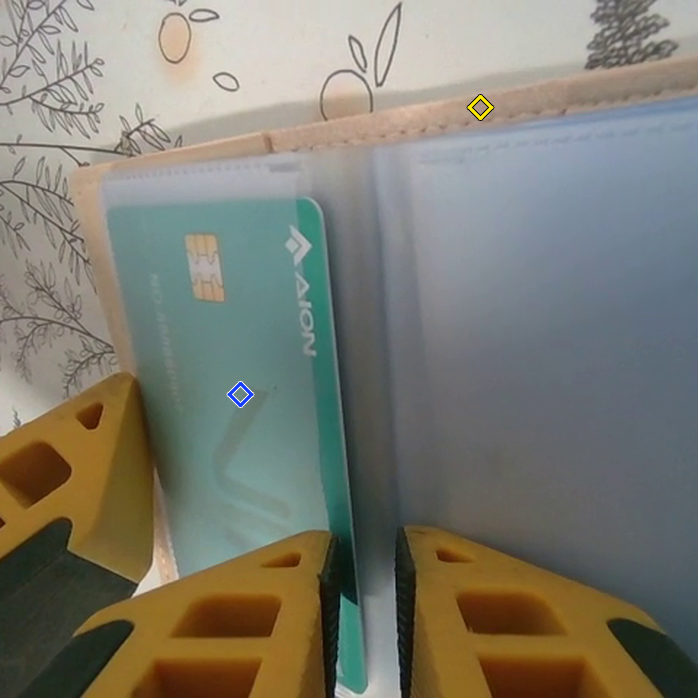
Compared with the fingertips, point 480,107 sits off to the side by 14 millimeters to the right.
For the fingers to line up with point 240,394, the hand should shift 23 millimeters to the left.
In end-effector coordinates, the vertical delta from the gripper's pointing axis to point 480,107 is 67 millimeters up.
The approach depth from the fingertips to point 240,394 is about 19 millimeters.
